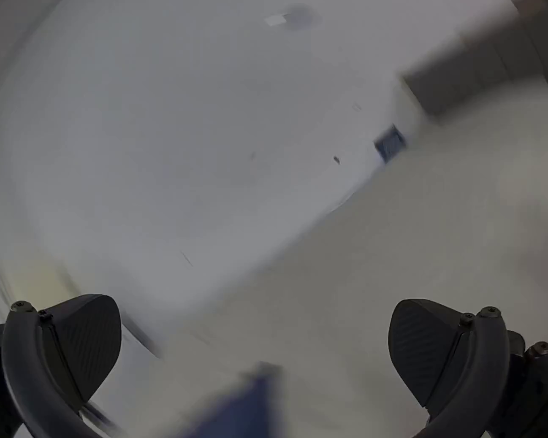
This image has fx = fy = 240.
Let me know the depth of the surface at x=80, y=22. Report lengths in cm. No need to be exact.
93 cm.

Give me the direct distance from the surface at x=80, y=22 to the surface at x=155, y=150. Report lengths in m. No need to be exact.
1.28 m.

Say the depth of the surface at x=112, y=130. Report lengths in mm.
1133 mm.

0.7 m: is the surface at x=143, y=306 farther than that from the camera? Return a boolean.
True

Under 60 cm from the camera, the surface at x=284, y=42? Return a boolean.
False

